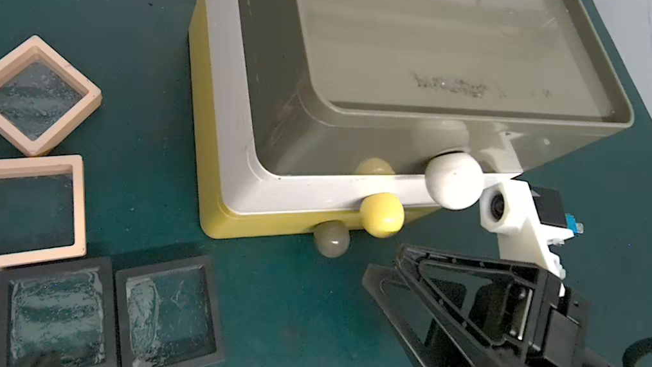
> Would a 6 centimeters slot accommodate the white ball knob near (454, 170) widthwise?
yep
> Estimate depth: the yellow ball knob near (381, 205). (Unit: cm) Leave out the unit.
28.4
